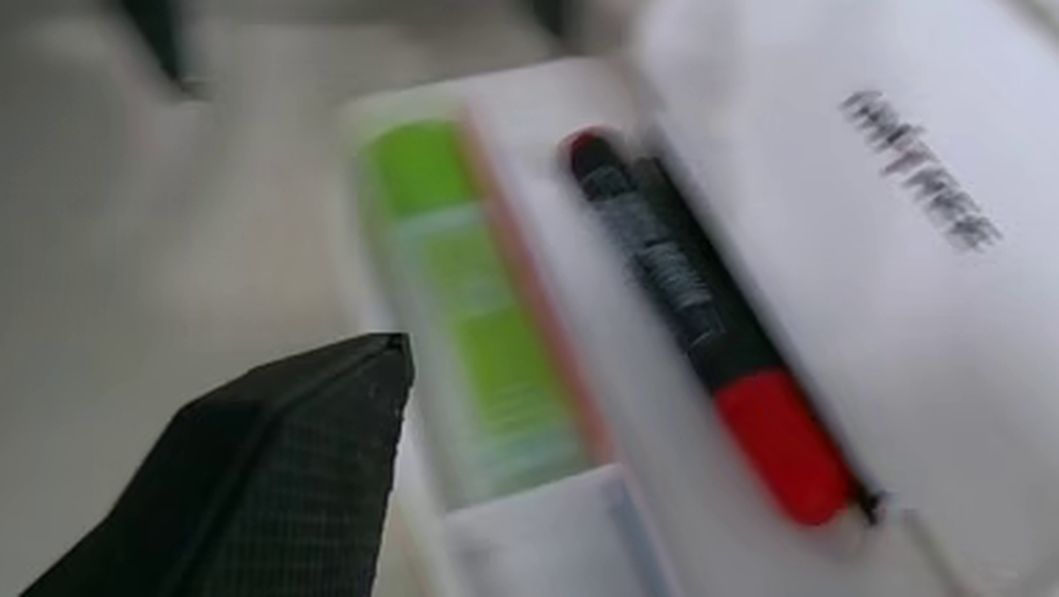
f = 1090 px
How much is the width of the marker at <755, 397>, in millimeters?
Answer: 16
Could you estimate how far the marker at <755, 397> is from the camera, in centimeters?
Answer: 23.5
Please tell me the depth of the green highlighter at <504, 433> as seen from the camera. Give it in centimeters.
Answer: 24.3
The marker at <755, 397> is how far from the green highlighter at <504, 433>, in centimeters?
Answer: 5.6
